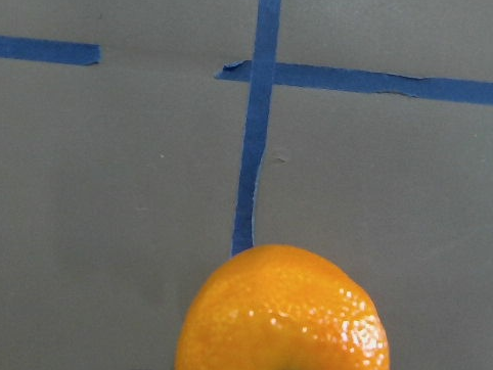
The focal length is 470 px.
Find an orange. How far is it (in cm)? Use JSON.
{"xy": [279, 309], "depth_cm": 14.6}
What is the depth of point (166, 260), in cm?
20.3
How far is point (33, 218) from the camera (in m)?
0.206
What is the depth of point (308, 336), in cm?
14.0
